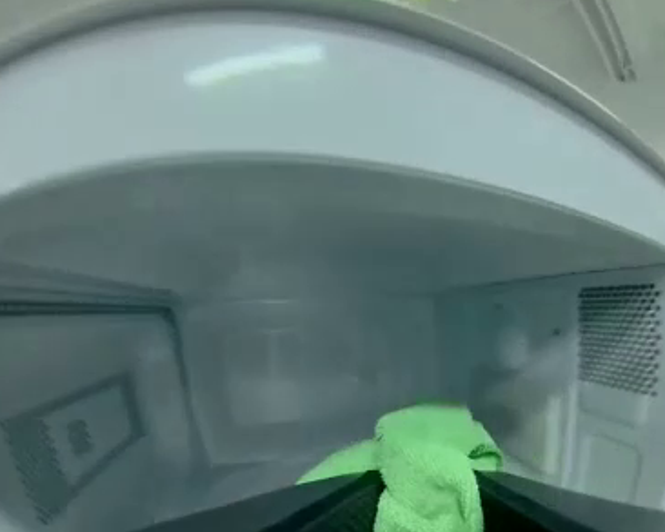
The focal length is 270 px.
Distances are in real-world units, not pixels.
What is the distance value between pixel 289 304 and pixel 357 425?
0.157 metres

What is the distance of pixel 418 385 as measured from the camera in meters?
0.290

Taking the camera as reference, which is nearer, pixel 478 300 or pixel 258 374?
pixel 478 300

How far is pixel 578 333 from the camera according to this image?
4.40 inches

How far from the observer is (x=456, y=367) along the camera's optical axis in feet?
0.812

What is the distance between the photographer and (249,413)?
0.276 metres

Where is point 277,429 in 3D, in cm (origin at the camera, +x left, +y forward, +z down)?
(7.0, 27.5, 17.4)

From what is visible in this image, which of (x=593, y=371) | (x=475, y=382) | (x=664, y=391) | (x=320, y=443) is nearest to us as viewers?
(x=664, y=391)

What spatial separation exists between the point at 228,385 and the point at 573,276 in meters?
0.322

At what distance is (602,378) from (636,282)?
5.7cm

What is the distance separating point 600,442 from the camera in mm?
81

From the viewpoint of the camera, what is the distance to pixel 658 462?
45mm

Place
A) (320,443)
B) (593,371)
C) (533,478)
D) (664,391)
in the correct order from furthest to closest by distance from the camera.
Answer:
(320,443), (533,478), (593,371), (664,391)

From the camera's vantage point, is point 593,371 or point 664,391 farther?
point 593,371

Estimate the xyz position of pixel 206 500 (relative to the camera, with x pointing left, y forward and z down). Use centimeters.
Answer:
(13.3, 19.8, 20.0)

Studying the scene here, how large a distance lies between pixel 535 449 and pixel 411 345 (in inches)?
7.11

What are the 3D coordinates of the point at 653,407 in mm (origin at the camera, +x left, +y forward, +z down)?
(-145, 58, 58)

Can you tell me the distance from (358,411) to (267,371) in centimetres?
11.0

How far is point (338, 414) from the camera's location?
281 millimetres

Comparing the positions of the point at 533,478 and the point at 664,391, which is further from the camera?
the point at 533,478

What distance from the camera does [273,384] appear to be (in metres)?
0.284

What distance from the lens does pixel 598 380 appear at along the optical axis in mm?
93

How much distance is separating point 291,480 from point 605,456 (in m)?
0.267
